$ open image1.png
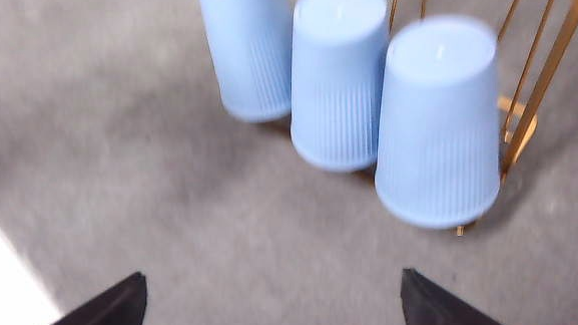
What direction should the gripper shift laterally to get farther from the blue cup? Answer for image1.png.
left
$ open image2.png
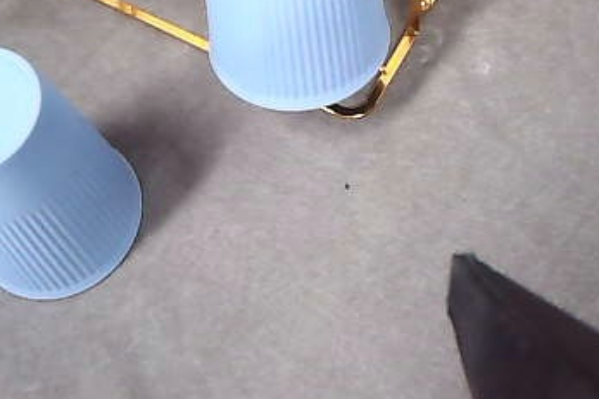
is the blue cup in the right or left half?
left
